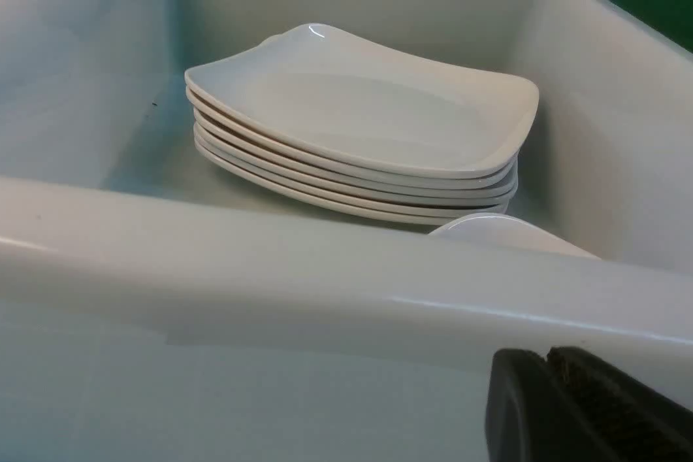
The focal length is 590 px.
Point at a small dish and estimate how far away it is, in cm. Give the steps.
Location: (385, 110)
Edges: (216, 62), (521, 143)
Span in the image = sqrt((521 - 216)**2 + (143 - 62)**2) = 316 px
Real span ~ 23.3 cm
Distance = focal length * real span / span in the image = 590 * 23.3 / 316 = 43.5 cm
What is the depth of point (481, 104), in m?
0.470
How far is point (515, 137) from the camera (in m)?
0.407
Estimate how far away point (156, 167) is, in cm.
44.4
